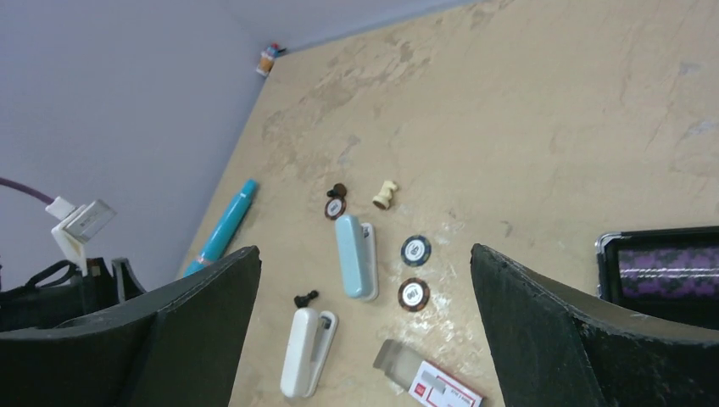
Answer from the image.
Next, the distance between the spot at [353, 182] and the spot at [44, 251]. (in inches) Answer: 21.9 inches
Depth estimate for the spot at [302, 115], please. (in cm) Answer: 72.0 centimeters
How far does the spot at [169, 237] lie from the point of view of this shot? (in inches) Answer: 31.1 inches
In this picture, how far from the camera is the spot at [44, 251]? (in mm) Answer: 632 millimeters
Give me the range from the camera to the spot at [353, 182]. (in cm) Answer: 56.2 centimeters
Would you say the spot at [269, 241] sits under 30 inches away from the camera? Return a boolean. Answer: true
